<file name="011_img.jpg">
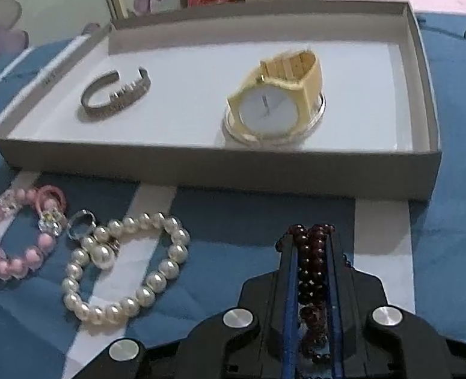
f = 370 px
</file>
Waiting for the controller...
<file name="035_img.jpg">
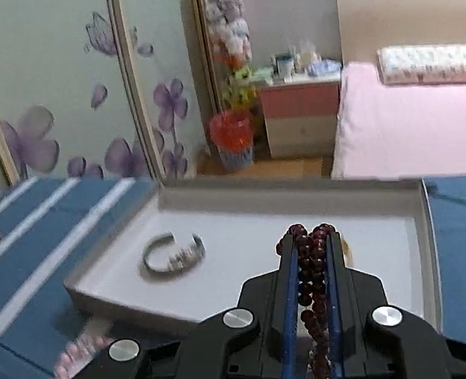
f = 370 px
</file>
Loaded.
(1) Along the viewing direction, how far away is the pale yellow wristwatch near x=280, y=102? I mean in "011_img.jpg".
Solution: Approximately 0.210 metres
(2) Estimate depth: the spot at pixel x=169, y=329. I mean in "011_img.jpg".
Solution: Approximately 0.163 metres
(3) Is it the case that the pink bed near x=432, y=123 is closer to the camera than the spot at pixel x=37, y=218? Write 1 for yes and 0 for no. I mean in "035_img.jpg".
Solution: 0
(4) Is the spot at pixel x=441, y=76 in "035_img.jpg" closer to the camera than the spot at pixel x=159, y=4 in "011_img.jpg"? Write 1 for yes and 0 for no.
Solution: 1
